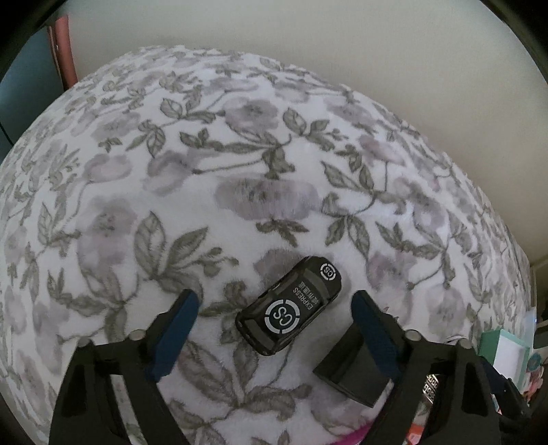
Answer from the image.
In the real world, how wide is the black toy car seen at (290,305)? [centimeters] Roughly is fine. approximately 3cm
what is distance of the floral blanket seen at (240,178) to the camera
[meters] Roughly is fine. approximately 0.15m
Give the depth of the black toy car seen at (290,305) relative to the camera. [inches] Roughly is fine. approximately 4in
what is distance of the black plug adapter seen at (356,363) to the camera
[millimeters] approximately 95mm
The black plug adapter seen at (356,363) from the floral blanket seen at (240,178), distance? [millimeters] approximately 145mm
